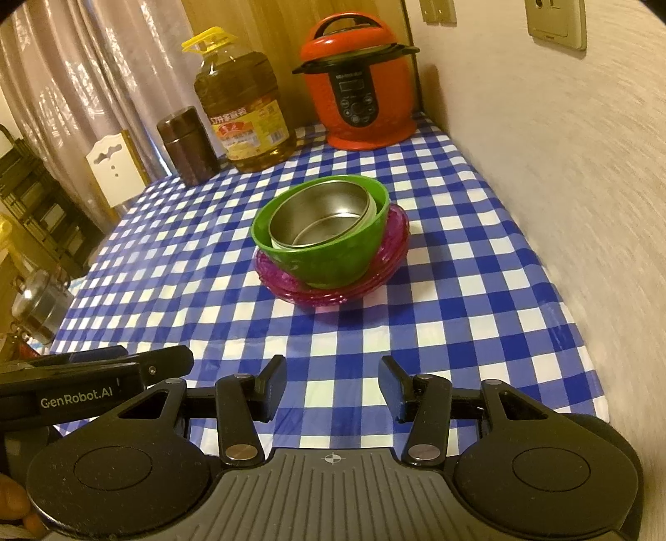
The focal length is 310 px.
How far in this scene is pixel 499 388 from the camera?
0.080 metres

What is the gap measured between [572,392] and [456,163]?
1.341 ft

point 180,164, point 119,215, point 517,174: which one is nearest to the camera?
point 517,174

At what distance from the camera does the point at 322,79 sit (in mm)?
480

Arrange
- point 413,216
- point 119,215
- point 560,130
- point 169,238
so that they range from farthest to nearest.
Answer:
point 119,215
point 169,238
point 413,216
point 560,130

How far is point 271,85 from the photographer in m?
0.541

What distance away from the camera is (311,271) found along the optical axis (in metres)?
0.302

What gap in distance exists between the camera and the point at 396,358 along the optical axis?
286mm

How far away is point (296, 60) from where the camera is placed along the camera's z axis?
0.603 metres

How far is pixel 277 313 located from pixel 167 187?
0.647m

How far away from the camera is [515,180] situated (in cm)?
33.9

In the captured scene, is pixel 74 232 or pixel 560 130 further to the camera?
pixel 74 232

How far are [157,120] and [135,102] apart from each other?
7.47 inches

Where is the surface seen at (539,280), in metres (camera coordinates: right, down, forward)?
(0.230, -0.008, 0.292)

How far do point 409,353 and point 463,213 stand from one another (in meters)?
0.226

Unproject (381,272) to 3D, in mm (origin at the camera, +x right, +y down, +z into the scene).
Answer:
(49, -16, 312)

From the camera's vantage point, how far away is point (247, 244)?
18.57 inches

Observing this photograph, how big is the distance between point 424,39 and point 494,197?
0.403m

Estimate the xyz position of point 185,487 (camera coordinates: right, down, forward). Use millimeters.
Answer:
(-27, 36, 44)

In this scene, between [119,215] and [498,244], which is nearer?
[498,244]

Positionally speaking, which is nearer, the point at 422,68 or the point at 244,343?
the point at 244,343

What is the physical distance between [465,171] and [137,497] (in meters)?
0.539

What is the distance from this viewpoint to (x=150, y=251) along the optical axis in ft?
1.806
